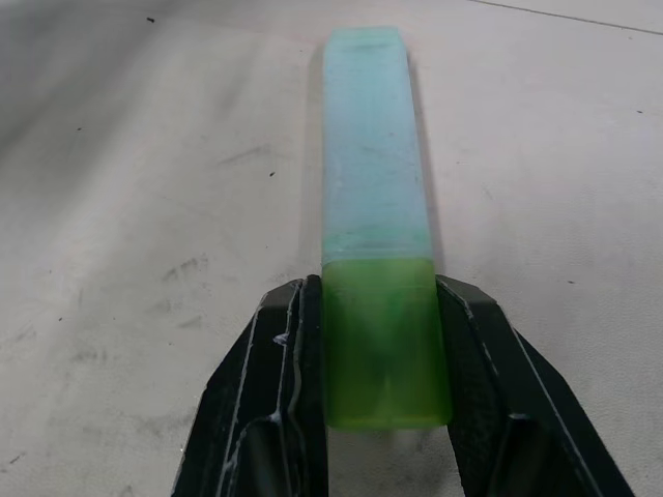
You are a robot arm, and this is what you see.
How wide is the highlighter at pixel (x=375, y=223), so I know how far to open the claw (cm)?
2.5 cm
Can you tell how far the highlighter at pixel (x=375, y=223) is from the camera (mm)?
97 mm
